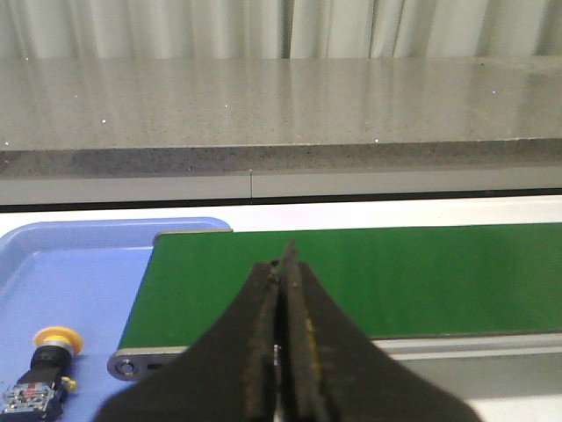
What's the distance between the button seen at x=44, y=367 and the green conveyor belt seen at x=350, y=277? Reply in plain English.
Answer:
About 257 mm, straight-line.
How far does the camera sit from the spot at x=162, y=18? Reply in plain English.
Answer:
Roughly 1055 mm from the viewpoint.
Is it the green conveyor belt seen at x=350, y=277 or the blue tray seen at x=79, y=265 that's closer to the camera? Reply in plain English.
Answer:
The green conveyor belt, I think.
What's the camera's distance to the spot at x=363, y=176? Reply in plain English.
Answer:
The depth is 626 mm.
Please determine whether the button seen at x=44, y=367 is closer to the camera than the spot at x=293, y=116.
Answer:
Yes
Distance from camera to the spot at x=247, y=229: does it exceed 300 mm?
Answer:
Yes
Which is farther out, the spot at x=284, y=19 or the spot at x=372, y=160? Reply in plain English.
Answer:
My answer is the spot at x=284, y=19.
